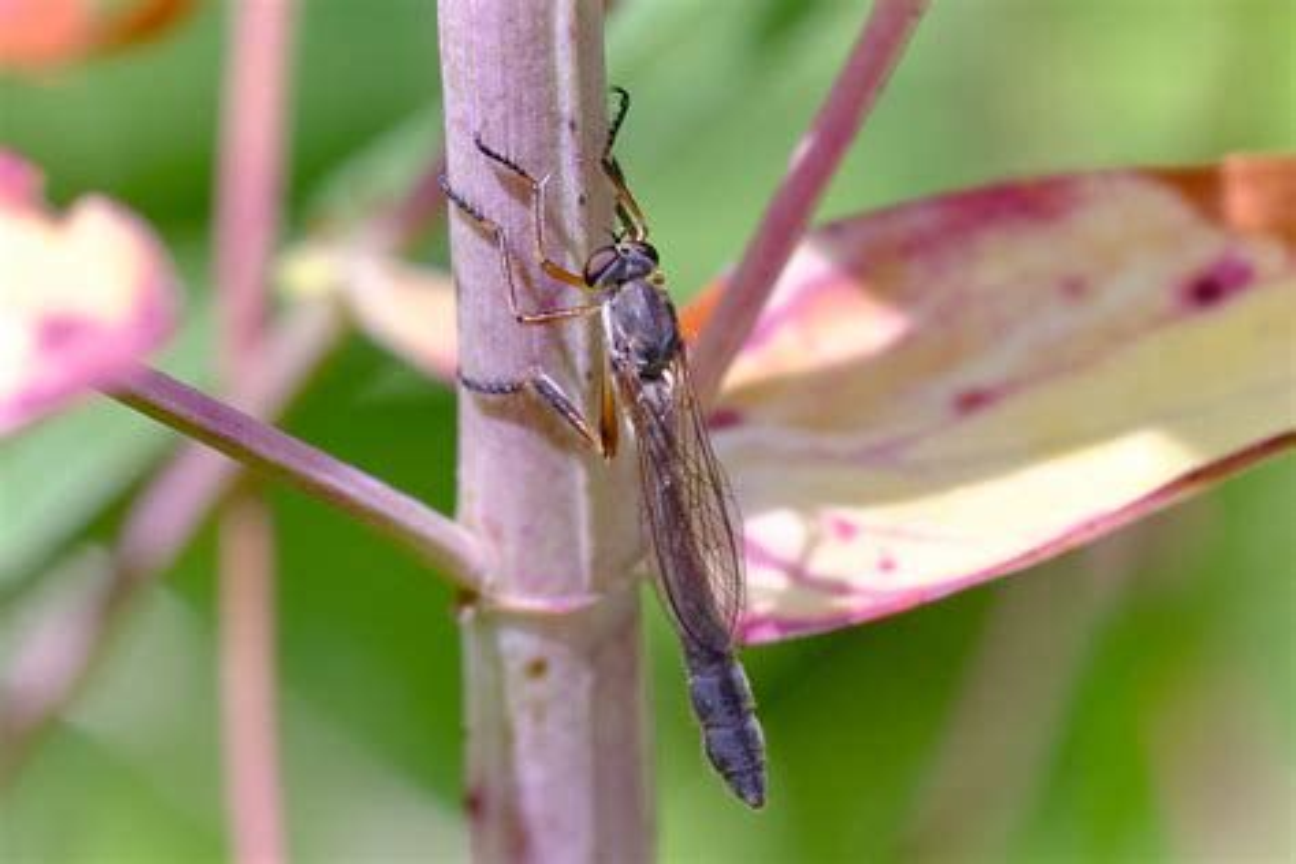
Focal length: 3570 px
Under 3.9 cm from the camera, the point at [1291, 296]? Answer: no
From the camera's viewpoint, is the robber fly closer in than the point at [83, 482]? Answer: yes
What is the distance between the camera and the thin branch at [304, 471] in cm? No need to be exact. Answer: 7 cm
Where along the depth axis is the point at [540, 313], counting from the camera in cm? No need to be exact. Answer: 7 cm
So how far away from us is the point at [47, 523] in this picture in cm? No need to be exact. Answer: 10 cm
What is the true 3D distance from the thin branch at [304, 471] to the robber fly at [665, 455] in cm? No need to be exact. Answer: 1 cm
